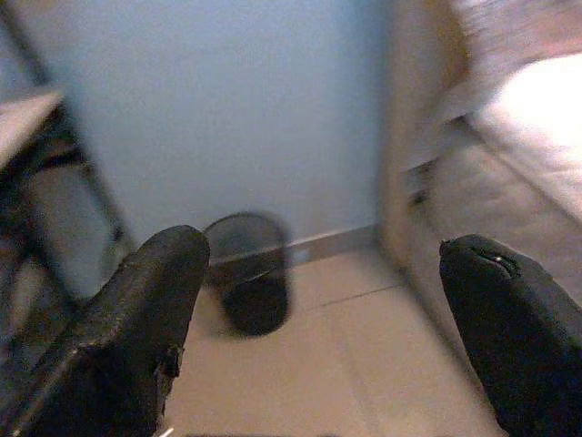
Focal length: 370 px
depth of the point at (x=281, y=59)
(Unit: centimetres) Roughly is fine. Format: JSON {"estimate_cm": 82}
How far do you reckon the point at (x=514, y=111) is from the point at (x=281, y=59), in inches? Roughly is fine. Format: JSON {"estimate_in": 19}
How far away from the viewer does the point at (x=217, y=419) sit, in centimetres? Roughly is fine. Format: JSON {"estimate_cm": 83}
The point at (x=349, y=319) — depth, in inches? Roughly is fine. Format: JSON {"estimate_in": 38}
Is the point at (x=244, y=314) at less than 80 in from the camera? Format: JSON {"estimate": true}
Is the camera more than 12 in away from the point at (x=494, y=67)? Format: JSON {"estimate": true}
